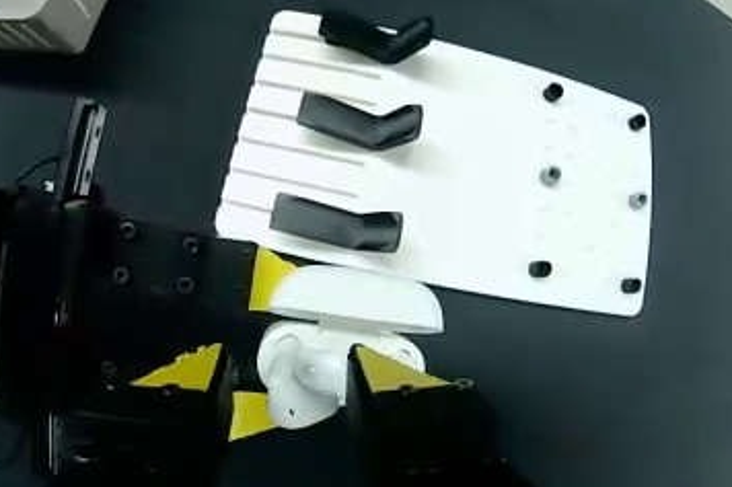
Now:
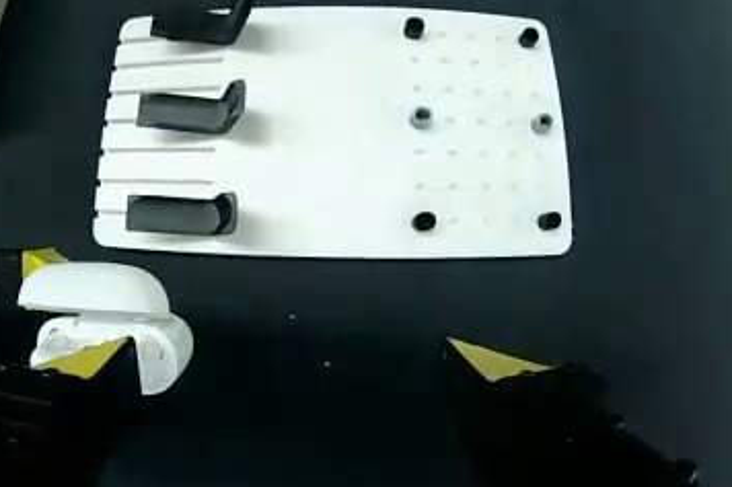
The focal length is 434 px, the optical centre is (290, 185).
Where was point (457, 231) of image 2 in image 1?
[563, 282]
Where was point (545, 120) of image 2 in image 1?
[641, 198]
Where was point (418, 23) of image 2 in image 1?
[558, 89]
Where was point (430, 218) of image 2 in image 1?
[547, 267]
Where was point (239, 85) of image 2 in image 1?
[416, 110]
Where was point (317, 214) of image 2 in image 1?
[453, 247]
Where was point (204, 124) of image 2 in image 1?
[362, 137]
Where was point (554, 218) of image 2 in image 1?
[635, 284]
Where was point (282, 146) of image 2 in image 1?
[431, 175]
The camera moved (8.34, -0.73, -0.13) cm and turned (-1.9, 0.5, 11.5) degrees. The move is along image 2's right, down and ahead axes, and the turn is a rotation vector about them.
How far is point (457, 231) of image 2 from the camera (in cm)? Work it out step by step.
Match in image 1: (563, 282)
Lens distortion: too large to triangulate
Depth ≈ 23.5 cm
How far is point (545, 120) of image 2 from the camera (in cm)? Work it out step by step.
Match in image 1: (641, 198)
Lens distortion: too large to triangulate
Depth ≈ 23.1 cm
